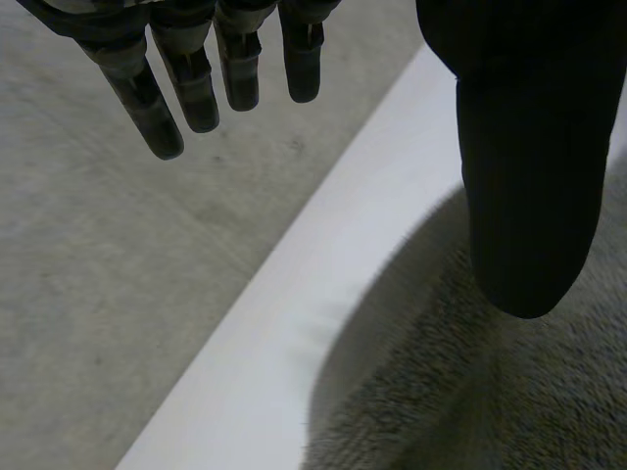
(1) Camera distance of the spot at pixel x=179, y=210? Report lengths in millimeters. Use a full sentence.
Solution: The z-distance from the camera to the spot at pixel x=179, y=210 is 536 millimeters.
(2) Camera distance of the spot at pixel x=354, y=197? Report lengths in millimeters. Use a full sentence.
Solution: The z-distance from the camera to the spot at pixel x=354, y=197 is 490 millimeters.
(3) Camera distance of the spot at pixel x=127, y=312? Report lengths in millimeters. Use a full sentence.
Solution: The z-distance from the camera to the spot at pixel x=127, y=312 is 496 millimeters.
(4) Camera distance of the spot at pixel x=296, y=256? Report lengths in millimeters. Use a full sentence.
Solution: The z-distance from the camera to the spot at pixel x=296, y=256 is 504 millimeters.
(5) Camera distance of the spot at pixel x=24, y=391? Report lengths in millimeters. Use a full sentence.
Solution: The z-distance from the camera to the spot at pixel x=24, y=391 is 438 millimeters.
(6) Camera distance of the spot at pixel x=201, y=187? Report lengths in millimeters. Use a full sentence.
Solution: The z-distance from the camera to the spot at pixel x=201, y=187 is 552 millimeters.
